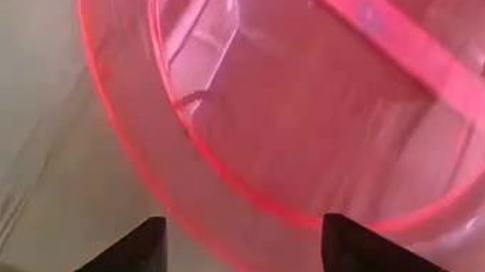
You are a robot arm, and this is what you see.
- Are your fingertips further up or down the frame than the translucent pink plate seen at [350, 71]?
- down
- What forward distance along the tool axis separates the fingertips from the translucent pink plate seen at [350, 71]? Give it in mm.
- 32 mm
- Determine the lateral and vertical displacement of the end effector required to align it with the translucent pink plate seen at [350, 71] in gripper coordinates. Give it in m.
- right: 0.030 m and up: 0.033 m
